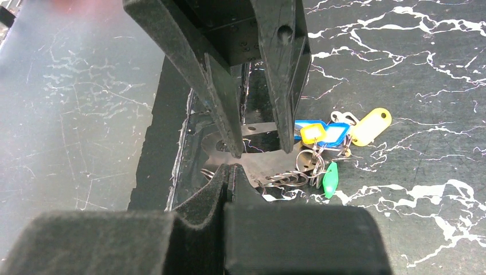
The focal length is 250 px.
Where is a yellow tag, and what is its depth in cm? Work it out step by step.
Position in the image: (375, 122)
Endpoints: (353, 143), (387, 110)
Apparent size = √((387 − 353)² + (143 − 110)²) = 47 px
Real size ≈ 5.0 cm
Depth = focal length × real size / apparent size = 250 × 5.0 / 47 = 26.6 cm
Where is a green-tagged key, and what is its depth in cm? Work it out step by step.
Position in the image: (331, 177)
Endpoints: (330, 164), (330, 197)
Apparent size = 197 − 164 = 33 px
Real size ≈ 3.2 cm
Depth = focal length × real size / apparent size = 250 × 3.2 / 33 = 24.2 cm
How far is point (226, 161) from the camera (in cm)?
27.6
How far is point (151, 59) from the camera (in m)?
0.368
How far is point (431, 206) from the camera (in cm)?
21.8
